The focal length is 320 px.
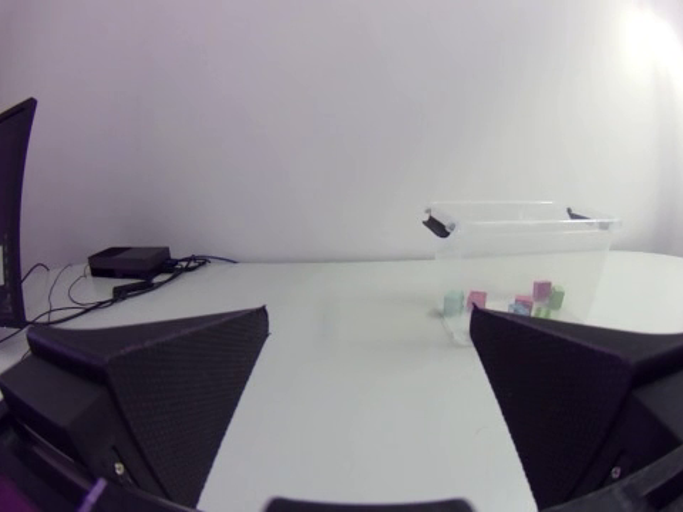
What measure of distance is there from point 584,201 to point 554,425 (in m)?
0.958

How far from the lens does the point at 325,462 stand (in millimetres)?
246

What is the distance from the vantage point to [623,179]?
2.291 ft

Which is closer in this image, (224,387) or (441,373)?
(224,387)

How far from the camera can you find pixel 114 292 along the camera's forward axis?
0.600 m

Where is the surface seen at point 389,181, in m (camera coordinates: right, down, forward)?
(0.114, -0.179, 0.754)

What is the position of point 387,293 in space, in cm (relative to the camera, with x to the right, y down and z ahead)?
(8.7, 7.2, 60.7)

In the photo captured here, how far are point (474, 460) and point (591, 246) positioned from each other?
32.5cm

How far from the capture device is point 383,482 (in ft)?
0.725

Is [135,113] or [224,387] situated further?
[135,113]

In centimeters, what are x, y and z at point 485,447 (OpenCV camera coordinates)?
(12.9, 18.2, 24.0)

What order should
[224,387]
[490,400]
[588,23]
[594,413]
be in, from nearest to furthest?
[594,413], [224,387], [490,400], [588,23]

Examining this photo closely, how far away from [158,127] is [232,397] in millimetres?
897

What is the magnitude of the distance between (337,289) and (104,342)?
593 mm

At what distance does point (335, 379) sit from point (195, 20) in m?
0.917

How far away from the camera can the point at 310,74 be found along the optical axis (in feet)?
2.246

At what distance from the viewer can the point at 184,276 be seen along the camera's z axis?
0.735 m

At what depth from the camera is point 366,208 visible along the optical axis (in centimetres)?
77.7

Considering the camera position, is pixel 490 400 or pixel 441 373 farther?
pixel 441 373

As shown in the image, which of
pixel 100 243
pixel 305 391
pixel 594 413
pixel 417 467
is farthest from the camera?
pixel 100 243

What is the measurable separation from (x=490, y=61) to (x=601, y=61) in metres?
0.412

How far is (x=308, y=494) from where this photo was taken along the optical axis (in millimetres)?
213

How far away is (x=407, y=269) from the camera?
732mm
